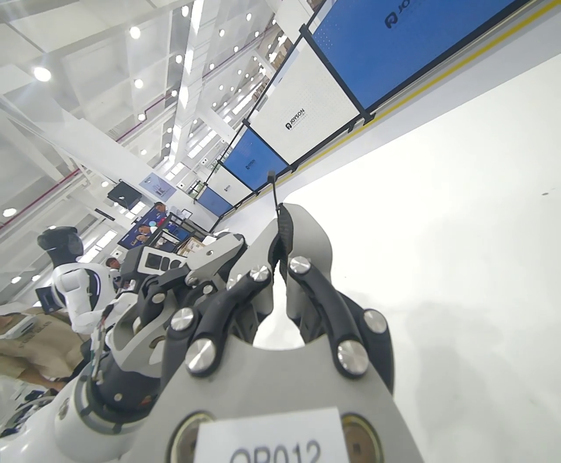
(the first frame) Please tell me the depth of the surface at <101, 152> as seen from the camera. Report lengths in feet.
15.7
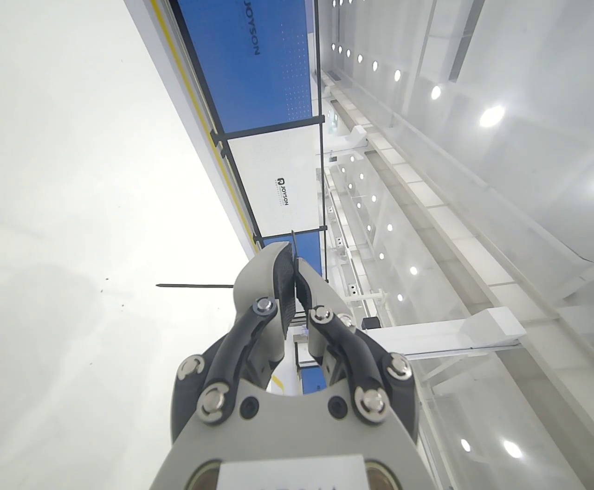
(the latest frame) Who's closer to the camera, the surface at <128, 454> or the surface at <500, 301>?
surface at <128, 454>
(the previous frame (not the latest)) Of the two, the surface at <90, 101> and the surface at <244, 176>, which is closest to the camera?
surface at <244, 176>
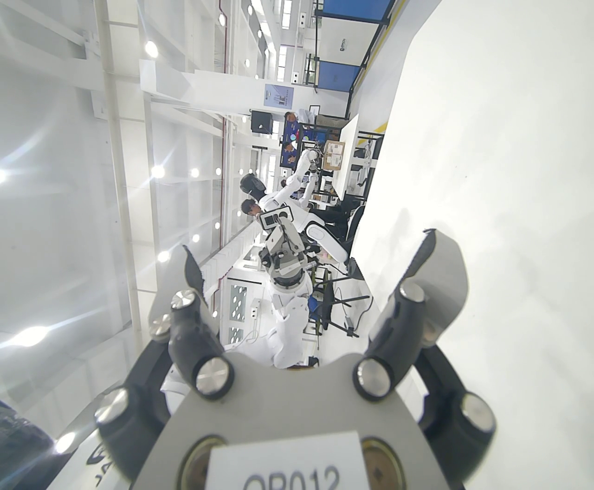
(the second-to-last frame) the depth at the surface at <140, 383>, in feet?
0.7
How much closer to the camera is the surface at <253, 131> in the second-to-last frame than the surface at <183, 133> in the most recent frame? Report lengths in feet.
6.8
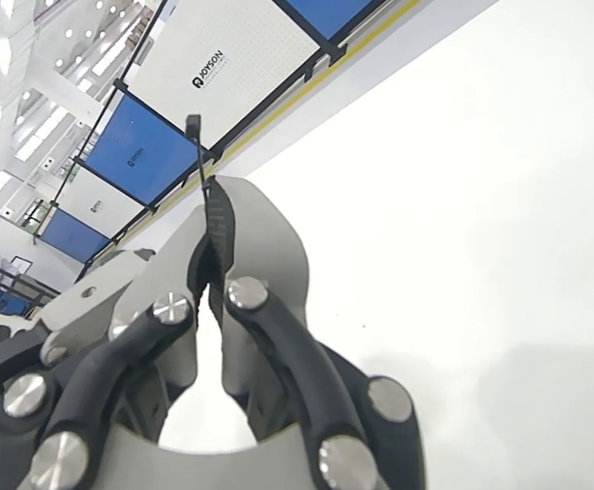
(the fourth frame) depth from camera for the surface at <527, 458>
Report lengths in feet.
0.6
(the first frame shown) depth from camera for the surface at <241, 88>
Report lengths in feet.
22.2
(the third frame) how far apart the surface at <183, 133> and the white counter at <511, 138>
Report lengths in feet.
16.3
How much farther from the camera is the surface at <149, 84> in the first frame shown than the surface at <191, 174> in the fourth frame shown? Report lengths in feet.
8.6
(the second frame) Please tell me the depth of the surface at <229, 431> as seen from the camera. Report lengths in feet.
0.2
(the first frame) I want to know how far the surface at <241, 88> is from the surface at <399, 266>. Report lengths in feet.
26.7
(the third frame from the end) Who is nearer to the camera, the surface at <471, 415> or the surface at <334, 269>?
surface at <471, 415>
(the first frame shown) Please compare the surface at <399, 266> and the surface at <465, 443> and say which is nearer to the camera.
surface at <465, 443>
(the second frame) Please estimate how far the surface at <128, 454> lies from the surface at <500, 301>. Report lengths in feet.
14.8
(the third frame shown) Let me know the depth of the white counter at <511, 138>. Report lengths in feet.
0.7
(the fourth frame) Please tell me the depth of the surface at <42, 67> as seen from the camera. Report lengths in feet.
18.9
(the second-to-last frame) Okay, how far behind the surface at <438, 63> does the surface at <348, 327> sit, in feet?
7.8
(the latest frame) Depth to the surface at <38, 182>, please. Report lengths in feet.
19.3
